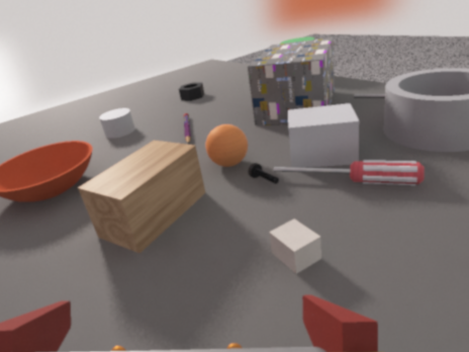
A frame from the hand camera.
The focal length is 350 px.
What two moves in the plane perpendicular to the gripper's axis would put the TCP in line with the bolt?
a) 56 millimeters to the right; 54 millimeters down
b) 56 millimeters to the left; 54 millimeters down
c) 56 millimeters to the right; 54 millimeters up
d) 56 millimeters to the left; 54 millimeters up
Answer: c
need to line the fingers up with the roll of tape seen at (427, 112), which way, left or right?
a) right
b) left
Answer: a
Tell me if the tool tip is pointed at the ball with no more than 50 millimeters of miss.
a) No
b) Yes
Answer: a
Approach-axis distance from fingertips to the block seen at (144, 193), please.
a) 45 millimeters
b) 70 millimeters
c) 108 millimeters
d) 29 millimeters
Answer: c
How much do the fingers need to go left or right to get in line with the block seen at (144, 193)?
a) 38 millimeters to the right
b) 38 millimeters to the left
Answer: b
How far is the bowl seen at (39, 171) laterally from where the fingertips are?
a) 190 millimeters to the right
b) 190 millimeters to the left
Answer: b
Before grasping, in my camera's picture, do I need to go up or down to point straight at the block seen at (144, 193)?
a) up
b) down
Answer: a
